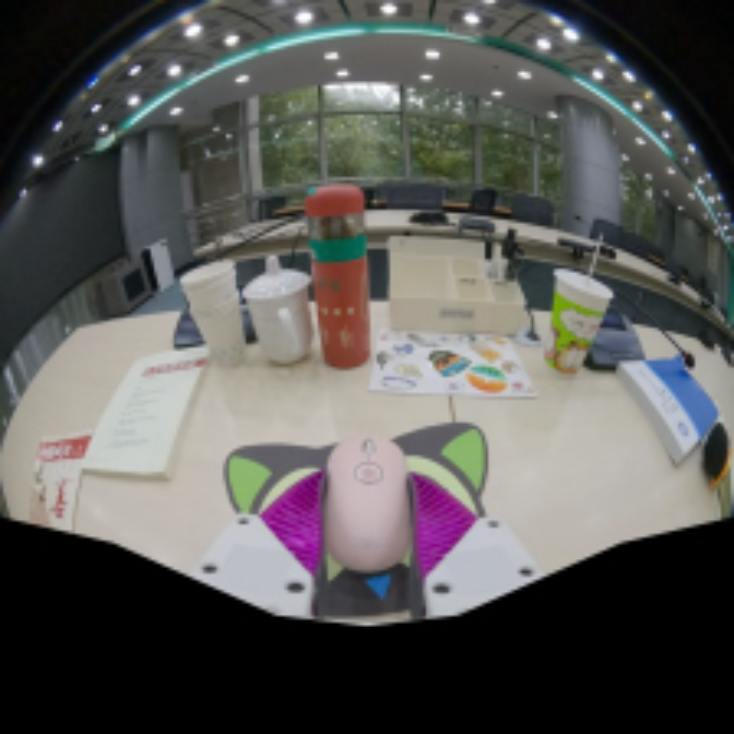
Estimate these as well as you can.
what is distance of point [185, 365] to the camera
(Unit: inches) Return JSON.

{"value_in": 14.7}

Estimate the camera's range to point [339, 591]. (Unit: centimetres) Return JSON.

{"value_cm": 15.5}

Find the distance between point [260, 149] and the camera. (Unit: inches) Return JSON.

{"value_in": 140.6}

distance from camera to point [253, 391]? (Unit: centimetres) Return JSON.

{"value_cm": 34.1}

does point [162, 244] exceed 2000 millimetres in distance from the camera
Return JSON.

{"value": true}

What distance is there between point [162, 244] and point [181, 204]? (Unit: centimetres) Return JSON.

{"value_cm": 124.7}

